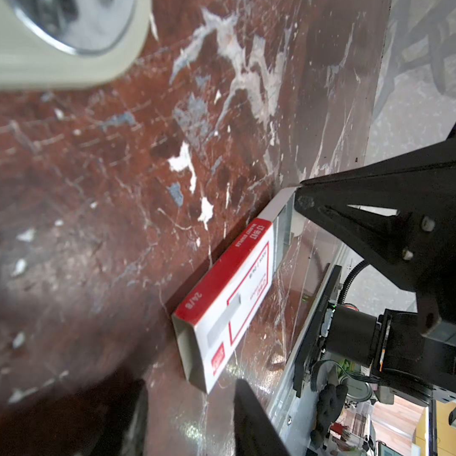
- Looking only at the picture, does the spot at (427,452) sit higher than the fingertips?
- no
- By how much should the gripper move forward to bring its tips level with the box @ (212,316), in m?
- 0.021 m
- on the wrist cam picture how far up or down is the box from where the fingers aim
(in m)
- up: 0.014 m
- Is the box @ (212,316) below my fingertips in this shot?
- no
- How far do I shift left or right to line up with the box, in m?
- right: 0.009 m
